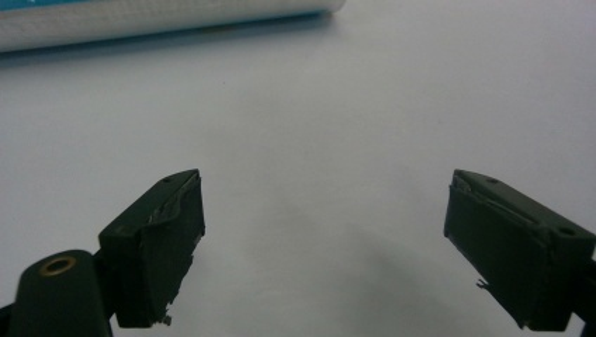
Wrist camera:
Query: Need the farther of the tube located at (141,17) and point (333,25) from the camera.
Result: Point (333,25)
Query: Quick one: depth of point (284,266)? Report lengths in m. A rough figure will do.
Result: 0.12 m
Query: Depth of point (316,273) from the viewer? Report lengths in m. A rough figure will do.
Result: 0.12 m
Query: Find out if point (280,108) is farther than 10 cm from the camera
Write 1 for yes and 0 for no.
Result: 1
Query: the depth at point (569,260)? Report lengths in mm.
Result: 59 mm
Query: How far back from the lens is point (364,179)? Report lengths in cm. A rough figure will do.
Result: 14 cm
